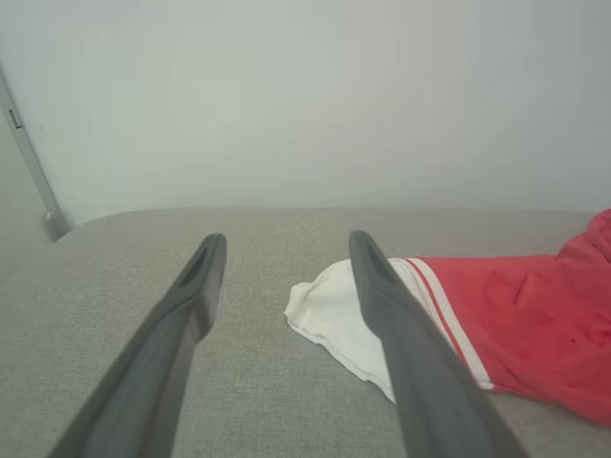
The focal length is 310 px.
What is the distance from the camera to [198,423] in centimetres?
19.9

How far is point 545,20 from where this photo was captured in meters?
0.485

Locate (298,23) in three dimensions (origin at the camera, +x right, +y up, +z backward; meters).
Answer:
(-0.011, 0.341, -0.500)

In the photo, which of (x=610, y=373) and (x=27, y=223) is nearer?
(x=610, y=373)

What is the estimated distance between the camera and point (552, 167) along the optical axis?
61.4 centimetres

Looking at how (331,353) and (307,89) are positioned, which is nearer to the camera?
(331,353)

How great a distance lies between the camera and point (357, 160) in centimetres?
61.9

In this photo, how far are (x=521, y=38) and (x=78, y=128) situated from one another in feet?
2.722

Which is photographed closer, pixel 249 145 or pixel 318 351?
pixel 318 351

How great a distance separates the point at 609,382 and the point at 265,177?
0.568 m

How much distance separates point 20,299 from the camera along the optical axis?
309 millimetres

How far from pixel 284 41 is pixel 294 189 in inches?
10.79

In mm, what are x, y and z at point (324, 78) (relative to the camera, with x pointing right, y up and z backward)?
(33, 267, -543)

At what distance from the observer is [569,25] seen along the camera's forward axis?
1.599ft

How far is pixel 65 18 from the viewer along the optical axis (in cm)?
49.7

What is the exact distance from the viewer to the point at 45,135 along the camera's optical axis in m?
0.608

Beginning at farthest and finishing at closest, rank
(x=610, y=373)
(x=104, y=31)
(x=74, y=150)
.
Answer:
(x=74, y=150) > (x=104, y=31) > (x=610, y=373)

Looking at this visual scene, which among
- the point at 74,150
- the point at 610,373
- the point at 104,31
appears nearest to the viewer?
the point at 610,373

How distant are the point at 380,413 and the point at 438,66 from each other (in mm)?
547

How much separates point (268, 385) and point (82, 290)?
0.740 ft

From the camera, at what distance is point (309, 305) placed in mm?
270

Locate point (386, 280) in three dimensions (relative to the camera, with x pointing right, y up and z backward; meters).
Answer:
(0.021, -0.014, -0.083)

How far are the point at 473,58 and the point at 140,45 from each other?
57.4 cm
